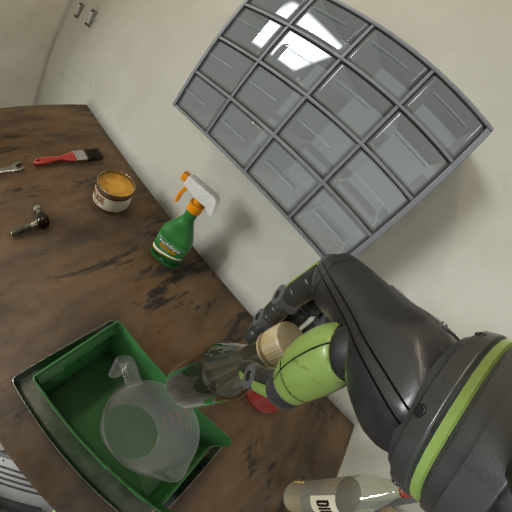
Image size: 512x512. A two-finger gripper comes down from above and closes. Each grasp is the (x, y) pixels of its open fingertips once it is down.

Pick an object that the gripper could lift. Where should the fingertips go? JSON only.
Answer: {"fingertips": [[66, 151], [80, 167]]}

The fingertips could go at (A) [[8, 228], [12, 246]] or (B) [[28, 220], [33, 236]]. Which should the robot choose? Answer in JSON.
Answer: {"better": "B", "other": "off_balance"}

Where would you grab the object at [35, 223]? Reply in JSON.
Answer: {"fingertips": [[24, 220], [43, 237]]}

